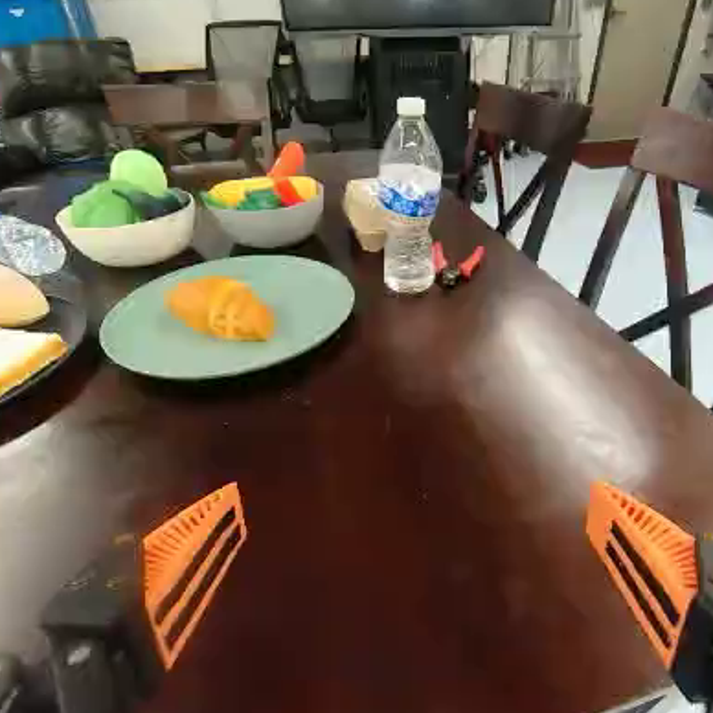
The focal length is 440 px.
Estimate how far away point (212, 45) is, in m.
2.208
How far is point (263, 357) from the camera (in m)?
0.418
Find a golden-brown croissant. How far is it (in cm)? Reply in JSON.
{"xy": [221, 307], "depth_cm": 42.7}
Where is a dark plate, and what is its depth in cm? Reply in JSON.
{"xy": [68, 326], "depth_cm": 46.1}
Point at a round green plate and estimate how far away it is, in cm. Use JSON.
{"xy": [138, 342], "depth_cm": 43.4}
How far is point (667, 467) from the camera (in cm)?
31.3
